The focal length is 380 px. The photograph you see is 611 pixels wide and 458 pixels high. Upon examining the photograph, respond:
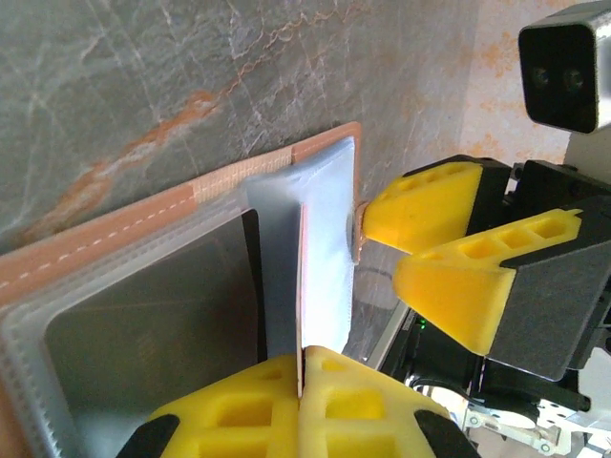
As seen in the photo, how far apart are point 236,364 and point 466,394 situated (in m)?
0.317

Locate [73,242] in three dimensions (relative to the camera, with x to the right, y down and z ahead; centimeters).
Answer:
(-4.0, 0.2, 6.5)

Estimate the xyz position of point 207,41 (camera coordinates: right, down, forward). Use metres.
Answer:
(-0.021, -0.043, 0.084)

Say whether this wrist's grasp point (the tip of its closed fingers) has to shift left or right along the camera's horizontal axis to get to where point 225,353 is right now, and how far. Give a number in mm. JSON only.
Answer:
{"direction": "left", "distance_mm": 23}

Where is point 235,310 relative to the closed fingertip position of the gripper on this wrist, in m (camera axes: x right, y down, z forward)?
(-0.020, -0.011, 0.015)

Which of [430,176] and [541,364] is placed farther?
[430,176]

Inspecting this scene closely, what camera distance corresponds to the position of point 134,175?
2.91 inches

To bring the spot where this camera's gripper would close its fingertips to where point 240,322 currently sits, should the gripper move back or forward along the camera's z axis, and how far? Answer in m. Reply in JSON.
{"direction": "forward", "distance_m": 0.018}

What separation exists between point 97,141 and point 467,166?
0.170 metres

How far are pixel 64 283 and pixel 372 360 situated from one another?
0.272 meters

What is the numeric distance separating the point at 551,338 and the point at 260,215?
10.6 centimetres

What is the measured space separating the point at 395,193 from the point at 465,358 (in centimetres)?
25.9

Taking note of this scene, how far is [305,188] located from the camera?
0.114m

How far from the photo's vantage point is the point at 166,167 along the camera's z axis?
81 mm

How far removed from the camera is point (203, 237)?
9.3 centimetres

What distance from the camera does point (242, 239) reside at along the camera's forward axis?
10.6 centimetres

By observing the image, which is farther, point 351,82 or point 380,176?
point 380,176

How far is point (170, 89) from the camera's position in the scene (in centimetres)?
7.8

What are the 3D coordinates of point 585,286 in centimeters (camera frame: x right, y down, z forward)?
(9.0, 1.8, 11.7)

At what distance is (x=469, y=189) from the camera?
0.182 m

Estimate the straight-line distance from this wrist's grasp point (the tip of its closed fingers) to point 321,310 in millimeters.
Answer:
52

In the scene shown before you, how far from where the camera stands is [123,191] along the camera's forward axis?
0.073m

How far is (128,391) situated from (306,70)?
0.350 feet

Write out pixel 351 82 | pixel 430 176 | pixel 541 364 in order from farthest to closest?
pixel 430 176 > pixel 351 82 > pixel 541 364

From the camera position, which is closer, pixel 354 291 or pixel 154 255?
pixel 154 255

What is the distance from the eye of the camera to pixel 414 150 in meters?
0.294

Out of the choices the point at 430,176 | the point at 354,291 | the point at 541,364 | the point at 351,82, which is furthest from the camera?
the point at 354,291
